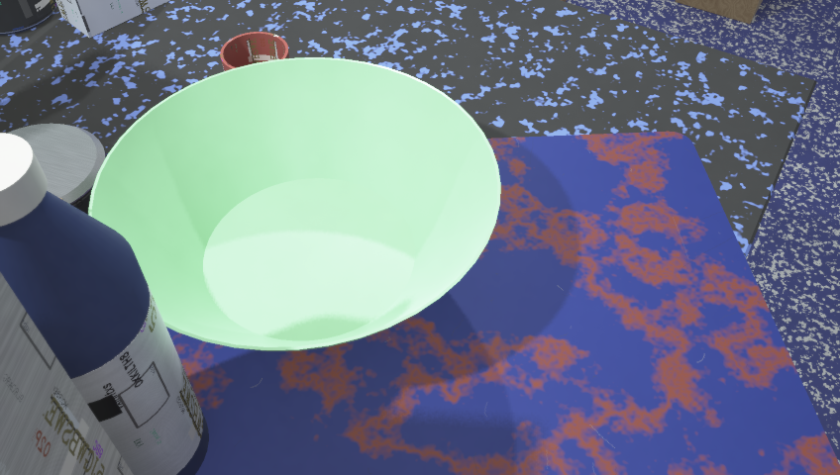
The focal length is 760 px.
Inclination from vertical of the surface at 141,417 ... 0°
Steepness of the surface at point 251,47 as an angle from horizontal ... 89°
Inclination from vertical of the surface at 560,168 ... 90°
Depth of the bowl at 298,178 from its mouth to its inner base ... 6 cm
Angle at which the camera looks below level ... 49°
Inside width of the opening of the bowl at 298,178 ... 22 cm
